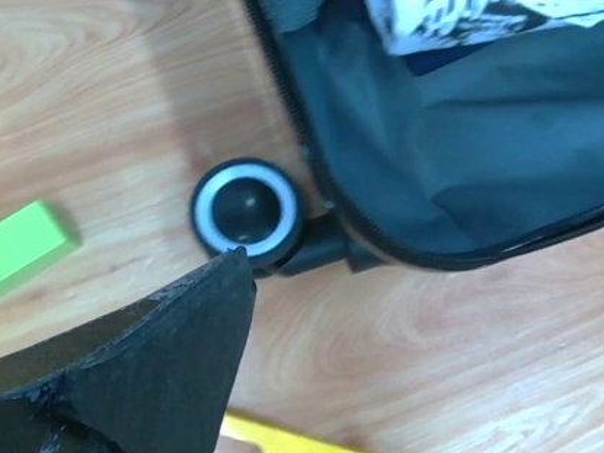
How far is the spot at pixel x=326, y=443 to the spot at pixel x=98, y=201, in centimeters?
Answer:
approx. 17.4 cm
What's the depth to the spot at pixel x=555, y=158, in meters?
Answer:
approx. 0.314 m
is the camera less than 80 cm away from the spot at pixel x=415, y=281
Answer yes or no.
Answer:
yes
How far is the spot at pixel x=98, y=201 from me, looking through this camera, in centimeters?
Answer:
approx. 36.0 cm
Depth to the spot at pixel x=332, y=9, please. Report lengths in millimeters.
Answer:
approx. 341 mm
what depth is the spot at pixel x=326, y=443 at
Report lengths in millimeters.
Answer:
approx. 334 mm
